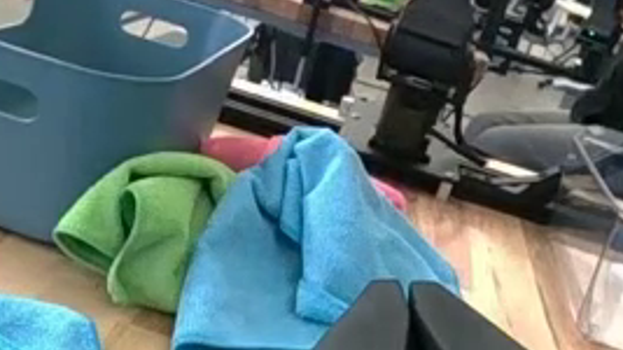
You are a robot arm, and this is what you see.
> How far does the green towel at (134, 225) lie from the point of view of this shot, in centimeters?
42.3
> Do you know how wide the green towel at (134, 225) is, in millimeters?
65
